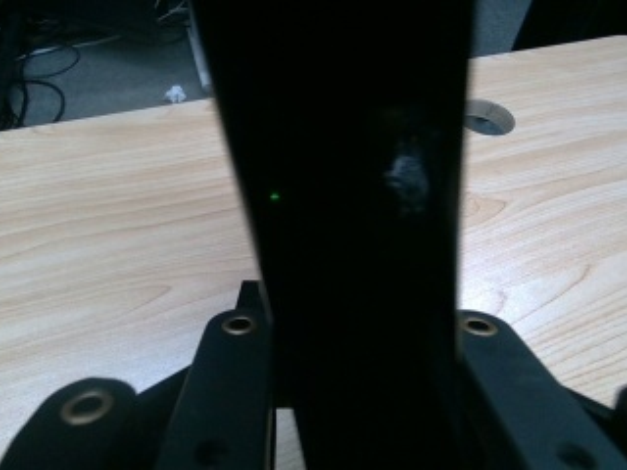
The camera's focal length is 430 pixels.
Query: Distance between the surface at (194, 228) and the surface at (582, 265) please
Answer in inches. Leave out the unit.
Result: 9.6
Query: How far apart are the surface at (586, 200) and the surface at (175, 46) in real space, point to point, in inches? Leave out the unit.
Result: 63.9
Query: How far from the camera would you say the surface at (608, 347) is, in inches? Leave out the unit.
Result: 9.4
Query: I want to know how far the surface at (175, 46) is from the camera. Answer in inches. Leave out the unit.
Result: 62.5
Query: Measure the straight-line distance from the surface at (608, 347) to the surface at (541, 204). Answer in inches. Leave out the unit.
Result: 4.1
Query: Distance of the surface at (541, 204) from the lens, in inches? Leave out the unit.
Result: 12.0
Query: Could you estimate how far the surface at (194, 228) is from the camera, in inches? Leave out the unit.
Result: 10.5
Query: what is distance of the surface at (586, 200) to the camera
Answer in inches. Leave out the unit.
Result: 12.2
